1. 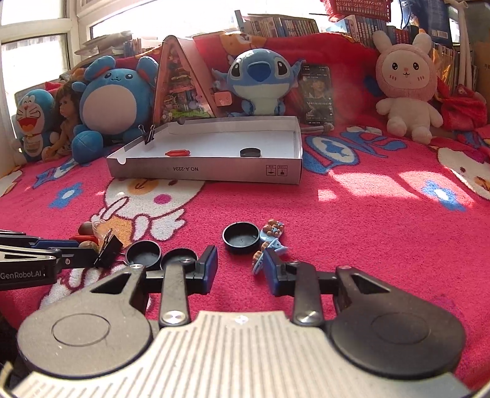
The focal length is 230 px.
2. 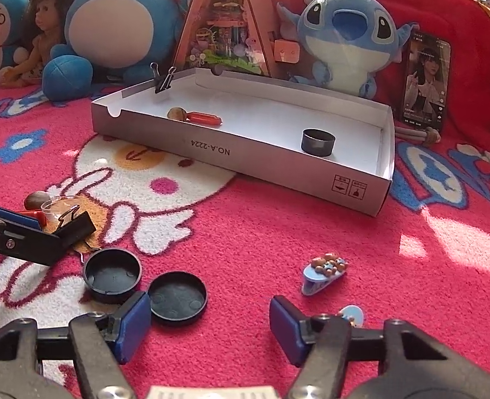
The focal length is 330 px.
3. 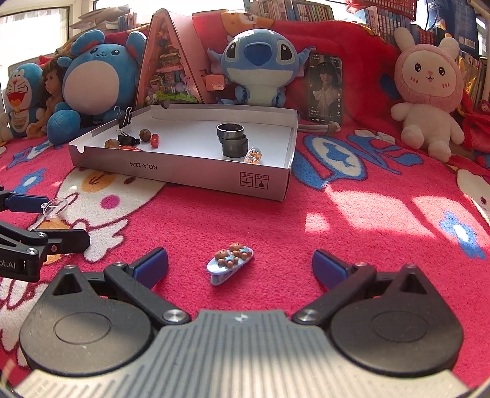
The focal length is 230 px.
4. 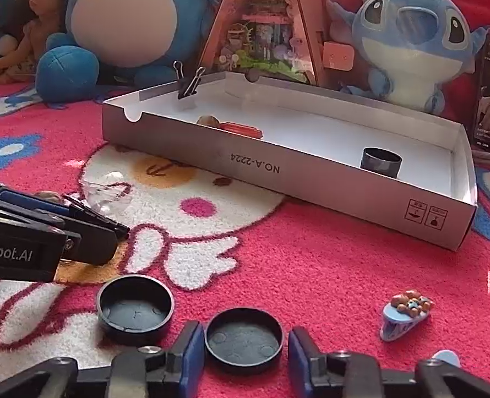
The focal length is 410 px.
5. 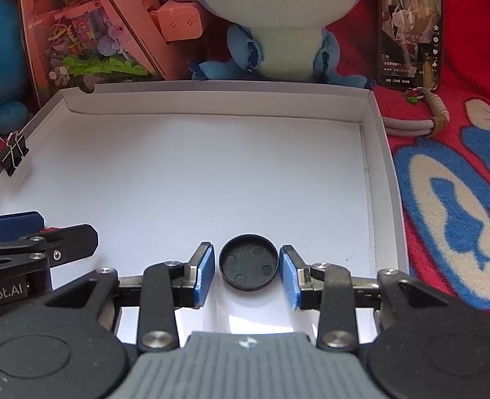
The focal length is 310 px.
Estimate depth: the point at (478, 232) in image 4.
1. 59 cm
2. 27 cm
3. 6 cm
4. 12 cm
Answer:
2. 27 cm
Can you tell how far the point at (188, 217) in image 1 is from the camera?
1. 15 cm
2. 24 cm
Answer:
2. 24 cm
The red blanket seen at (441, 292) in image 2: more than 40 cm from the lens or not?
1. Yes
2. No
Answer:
2. No
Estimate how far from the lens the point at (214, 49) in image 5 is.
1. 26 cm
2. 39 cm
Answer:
1. 26 cm
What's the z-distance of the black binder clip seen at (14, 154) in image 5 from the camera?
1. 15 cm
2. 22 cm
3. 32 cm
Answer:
2. 22 cm
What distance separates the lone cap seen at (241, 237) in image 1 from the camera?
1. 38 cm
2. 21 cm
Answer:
2. 21 cm
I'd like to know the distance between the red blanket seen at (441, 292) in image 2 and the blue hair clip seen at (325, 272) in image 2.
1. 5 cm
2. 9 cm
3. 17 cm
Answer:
2. 9 cm
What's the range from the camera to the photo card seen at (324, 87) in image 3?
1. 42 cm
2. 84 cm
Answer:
1. 42 cm
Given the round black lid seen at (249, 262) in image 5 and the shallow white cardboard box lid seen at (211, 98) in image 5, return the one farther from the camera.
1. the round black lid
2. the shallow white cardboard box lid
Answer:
2. the shallow white cardboard box lid
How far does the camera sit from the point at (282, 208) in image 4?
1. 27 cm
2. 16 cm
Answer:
1. 27 cm
